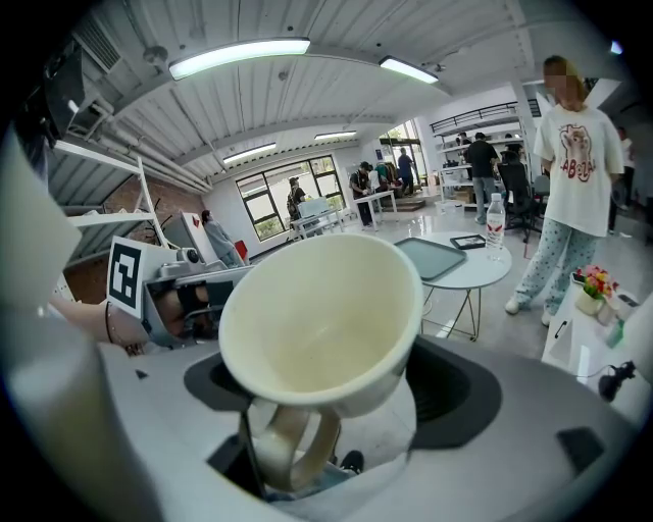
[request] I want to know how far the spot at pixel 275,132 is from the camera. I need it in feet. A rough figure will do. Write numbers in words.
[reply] eight feet
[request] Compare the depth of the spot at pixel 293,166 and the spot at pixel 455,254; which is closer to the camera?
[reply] the spot at pixel 455,254
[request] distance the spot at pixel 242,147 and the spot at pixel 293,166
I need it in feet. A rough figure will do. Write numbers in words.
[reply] seven feet
